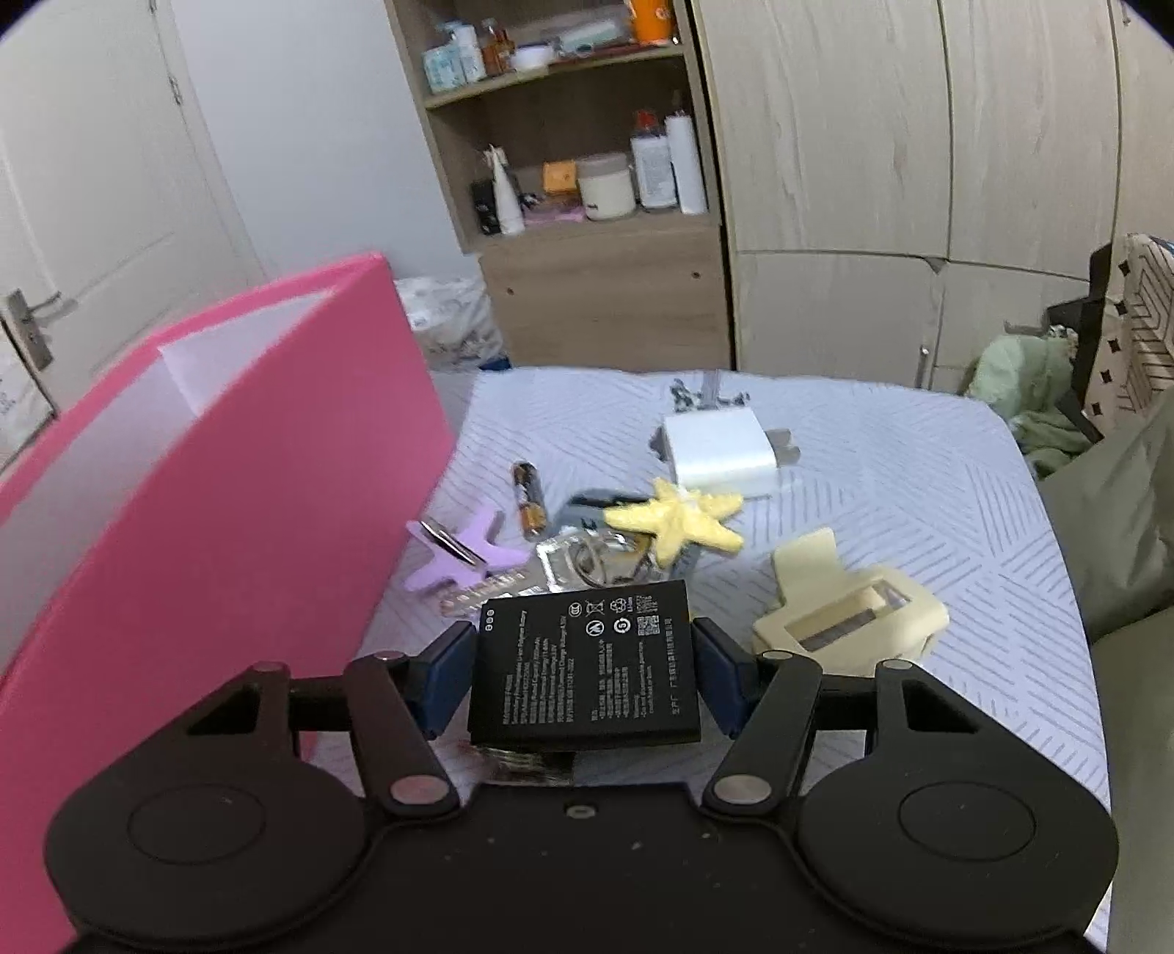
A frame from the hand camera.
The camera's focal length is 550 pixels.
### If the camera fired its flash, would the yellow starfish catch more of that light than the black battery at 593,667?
No.

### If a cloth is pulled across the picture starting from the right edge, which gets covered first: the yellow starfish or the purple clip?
The yellow starfish.

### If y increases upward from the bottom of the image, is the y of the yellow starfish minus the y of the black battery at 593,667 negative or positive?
Positive.

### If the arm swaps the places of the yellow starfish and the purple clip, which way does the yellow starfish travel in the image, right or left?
Left.

